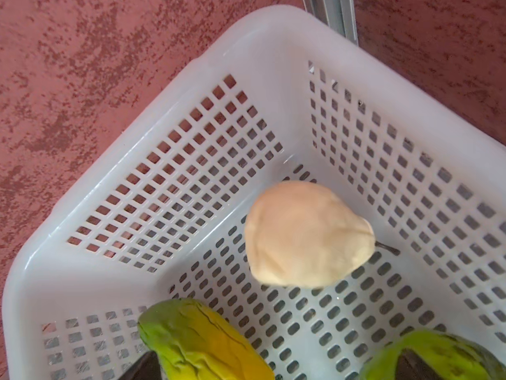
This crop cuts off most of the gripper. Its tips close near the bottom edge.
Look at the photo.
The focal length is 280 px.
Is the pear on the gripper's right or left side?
right

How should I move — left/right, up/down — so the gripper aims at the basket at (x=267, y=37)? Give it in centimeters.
0.1 centimetres left, then 9.9 centimetres up

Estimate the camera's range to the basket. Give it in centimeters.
approx. 17.2 centimetres

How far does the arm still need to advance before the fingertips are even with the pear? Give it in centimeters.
approx. 8.1 centimetres

